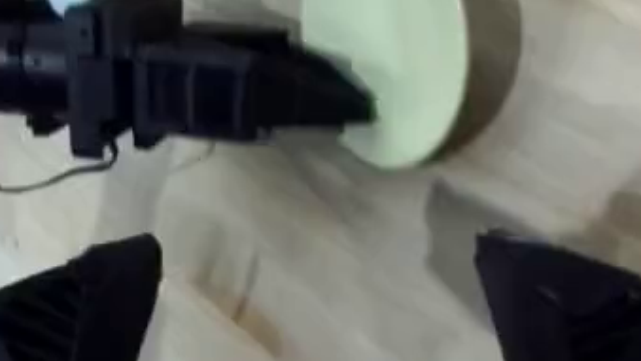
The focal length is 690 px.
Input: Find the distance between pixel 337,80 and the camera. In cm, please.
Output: 32.8 centimetres
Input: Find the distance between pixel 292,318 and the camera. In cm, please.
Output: 37.6 centimetres
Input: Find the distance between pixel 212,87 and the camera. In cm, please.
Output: 28.8 centimetres
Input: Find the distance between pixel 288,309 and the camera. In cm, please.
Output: 37.7 centimetres
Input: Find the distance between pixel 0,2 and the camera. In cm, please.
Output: 31.9 centimetres
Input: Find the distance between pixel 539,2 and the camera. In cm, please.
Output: 29.7 centimetres
